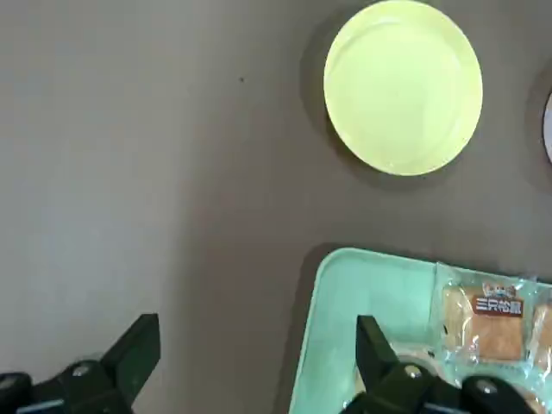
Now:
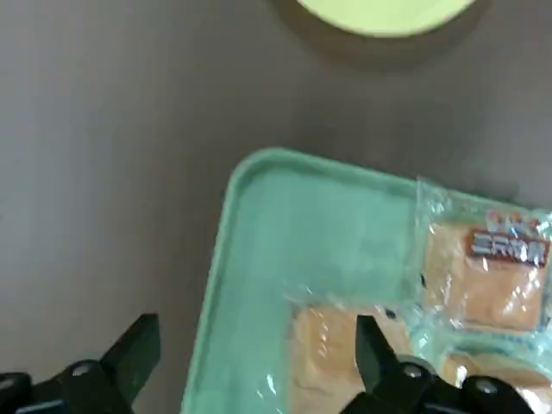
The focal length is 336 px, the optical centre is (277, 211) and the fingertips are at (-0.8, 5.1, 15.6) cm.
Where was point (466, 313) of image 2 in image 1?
[477, 351]
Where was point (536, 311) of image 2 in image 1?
[521, 347]
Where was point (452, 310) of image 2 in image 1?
[467, 349]
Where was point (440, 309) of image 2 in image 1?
[459, 348]
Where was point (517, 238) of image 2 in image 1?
[502, 299]
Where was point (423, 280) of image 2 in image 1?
[446, 329]
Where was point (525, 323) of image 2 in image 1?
[515, 355]
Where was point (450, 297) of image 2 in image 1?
[465, 340]
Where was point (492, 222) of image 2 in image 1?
[487, 290]
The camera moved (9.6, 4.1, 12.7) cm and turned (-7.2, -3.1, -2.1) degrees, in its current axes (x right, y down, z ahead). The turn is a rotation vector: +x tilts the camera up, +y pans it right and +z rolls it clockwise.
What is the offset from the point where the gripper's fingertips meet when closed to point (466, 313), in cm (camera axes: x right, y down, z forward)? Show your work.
Same point in image 1: (477, 351)
Lens distortion: small, but there's too little parallax to triangulate reliably
Estimated depth ≈ 22.8 cm
Right of the camera ≈ 13.0 cm
Down from the camera ≈ 7.0 cm
From the fingertips = (right, down, depth) − fingertips = (13.0, 7.0, 22.8) − (-0.8, 5.1, 15.6) = (13.8, 1.9, 7.2) cm
Between the fingers? no
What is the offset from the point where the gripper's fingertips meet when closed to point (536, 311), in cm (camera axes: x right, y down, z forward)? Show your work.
Same point in image 1: (521, 347)
Lens distortion: small
Corrected for the turn = (521, 347) rotated by (7.2, 3.1, 2.1) degrees = (534, 313)
Shift in x = 534 − 536 = -2 px, too small to triangulate
Estimated depth ≈ 23.3 cm
Right of the camera ≈ 18.2 cm
Down from the camera ≈ 7.0 cm
From the fingertips = (right, down, depth) − fingertips = (18.2, 7.0, 23.3) − (-0.8, 5.1, 15.6) = (19.0, 1.9, 7.7) cm
Between the fingers? no
